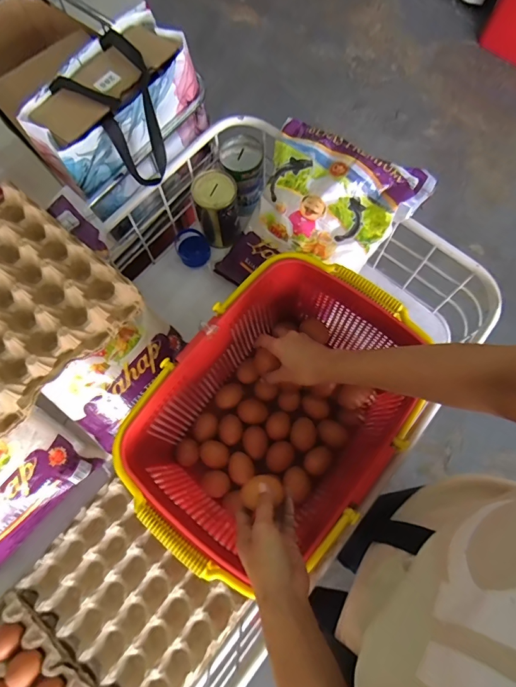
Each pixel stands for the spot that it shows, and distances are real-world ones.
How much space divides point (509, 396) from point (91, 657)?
2.307 feet

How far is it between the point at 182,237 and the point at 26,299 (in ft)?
1.21

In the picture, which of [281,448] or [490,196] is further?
[490,196]

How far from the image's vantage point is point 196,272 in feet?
2.77

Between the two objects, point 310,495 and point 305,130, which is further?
point 305,130

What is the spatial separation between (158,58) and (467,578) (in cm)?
84.3

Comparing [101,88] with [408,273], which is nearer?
[101,88]

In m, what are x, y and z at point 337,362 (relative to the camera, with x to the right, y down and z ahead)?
(0.105, 0.025, 0.520)

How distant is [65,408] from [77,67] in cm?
58.1

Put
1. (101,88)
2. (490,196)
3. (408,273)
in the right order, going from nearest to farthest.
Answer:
1. (101,88)
2. (408,273)
3. (490,196)

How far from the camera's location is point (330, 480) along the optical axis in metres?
0.65

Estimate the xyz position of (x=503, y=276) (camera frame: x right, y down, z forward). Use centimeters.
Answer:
(98.1, -26.9, 158.5)

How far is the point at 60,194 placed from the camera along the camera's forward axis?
640 mm

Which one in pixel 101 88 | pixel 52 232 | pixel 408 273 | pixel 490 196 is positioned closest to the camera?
pixel 52 232

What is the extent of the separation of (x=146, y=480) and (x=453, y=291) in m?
0.62

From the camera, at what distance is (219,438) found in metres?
0.68

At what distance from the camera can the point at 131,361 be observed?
25.34 inches

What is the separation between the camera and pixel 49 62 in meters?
0.85

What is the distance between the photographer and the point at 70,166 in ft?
2.09

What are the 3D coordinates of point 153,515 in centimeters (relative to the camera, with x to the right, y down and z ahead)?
(-12.7, 21.1, 48.3)

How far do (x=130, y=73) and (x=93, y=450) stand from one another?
0.65 metres

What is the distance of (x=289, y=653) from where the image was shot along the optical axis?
340 millimetres

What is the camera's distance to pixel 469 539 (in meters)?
0.29
